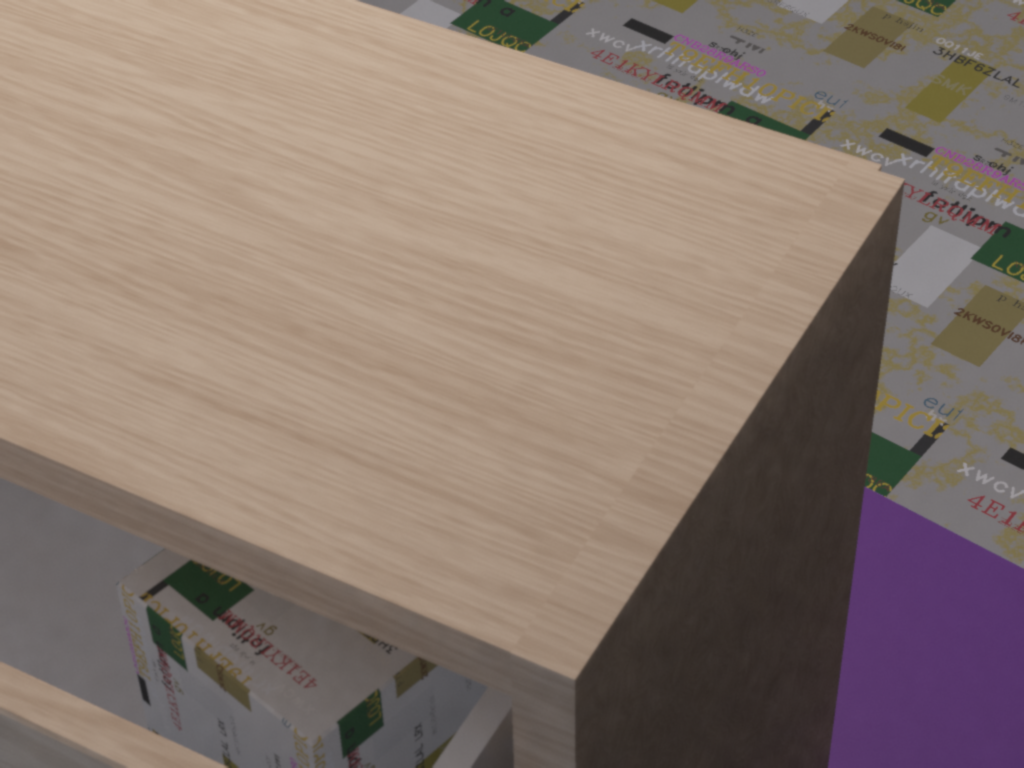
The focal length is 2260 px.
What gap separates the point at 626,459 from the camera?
1.781 feet

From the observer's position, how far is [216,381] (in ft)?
1.853

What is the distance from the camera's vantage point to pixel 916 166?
6.903ft

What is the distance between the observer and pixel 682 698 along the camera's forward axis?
0.586 meters

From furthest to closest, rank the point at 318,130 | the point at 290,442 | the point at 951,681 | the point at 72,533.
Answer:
the point at 951,681
the point at 72,533
the point at 318,130
the point at 290,442

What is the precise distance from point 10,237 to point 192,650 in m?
0.121

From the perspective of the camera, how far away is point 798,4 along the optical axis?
229.0 centimetres

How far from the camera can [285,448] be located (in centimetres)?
54.8

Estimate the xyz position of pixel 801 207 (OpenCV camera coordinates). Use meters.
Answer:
(0.078, -0.047, 0.607)

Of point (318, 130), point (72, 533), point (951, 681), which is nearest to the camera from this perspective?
point (318, 130)

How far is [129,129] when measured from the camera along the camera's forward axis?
2.092 feet

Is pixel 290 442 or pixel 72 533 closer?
pixel 290 442

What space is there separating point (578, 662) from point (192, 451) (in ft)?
0.373

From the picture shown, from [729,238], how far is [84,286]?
0.170 m

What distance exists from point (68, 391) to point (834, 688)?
1.037 ft

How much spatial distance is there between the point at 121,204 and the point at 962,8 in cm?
178.7

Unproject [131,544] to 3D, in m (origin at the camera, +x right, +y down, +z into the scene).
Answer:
(-0.124, 0.052, 0.739)

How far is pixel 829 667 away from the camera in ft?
2.450

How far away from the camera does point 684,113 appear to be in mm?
637

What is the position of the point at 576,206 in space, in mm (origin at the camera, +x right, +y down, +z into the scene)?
(17, -48, 610)

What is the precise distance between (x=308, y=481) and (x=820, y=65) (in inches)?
68.74

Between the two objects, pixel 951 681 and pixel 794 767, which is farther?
pixel 951 681
